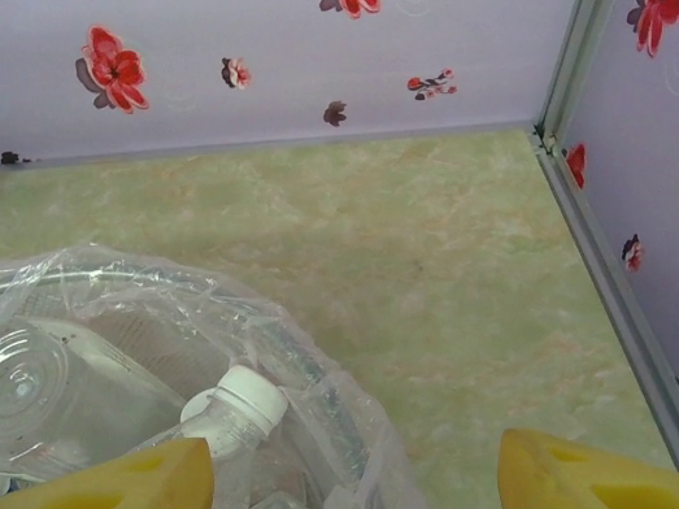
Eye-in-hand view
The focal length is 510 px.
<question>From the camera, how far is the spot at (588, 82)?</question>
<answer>around 65.1 cm</answer>
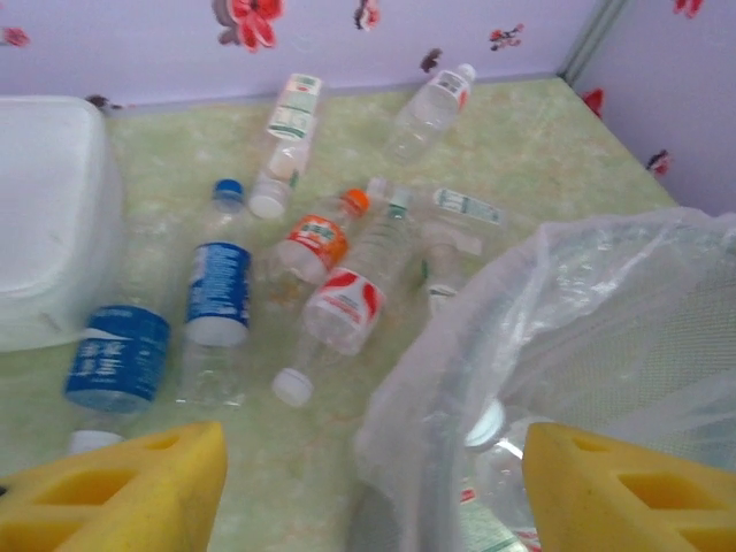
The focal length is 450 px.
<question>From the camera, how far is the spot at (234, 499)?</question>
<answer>around 35.2 cm</answer>
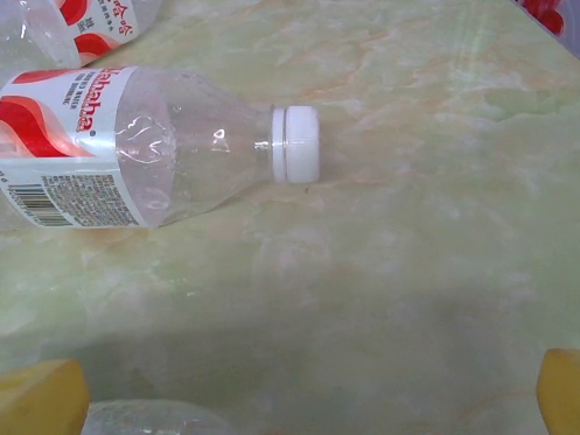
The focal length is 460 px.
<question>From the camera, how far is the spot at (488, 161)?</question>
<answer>around 22.2 cm</answer>
